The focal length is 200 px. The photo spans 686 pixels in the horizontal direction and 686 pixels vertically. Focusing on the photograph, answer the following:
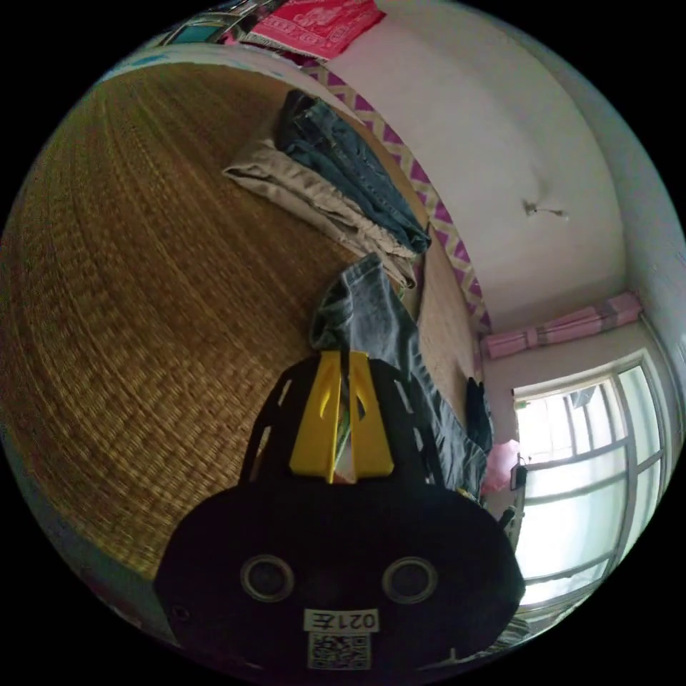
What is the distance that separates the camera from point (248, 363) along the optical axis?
0.158m

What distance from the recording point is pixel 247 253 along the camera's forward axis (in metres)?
0.176

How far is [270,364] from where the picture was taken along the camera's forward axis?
0.572 feet

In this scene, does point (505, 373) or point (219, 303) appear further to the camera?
point (505, 373)

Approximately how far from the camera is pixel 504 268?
5.158 feet

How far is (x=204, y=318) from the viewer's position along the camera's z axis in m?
0.136

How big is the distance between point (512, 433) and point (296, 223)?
2143 mm

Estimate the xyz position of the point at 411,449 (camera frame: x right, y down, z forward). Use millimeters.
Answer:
(24, 36, 65)

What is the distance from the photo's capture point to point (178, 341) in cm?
11.8

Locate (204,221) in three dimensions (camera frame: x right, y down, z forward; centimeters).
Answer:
(-13.7, -12.3, 14.2)

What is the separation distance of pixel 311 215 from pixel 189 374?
0.247m

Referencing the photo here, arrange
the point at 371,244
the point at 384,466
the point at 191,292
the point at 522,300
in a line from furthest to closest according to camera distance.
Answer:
the point at 522,300
the point at 371,244
the point at 191,292
the point at 384,466

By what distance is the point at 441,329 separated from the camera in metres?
0.732

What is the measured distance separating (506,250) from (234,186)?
7.395ft

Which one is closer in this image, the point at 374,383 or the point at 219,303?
the point at 374,383

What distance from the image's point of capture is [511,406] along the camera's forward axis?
1499 millimetres

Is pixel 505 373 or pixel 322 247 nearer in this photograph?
pixel 322 247

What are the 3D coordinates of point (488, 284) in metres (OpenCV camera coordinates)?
(1.493, -0.680, 1.748)

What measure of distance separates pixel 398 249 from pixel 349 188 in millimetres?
176

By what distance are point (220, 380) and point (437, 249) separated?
152.1cm

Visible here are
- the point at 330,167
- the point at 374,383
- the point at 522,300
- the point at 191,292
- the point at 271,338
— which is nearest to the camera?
the point at 374,383

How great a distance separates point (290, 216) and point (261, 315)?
155 mm

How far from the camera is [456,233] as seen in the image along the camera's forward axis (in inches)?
60.67
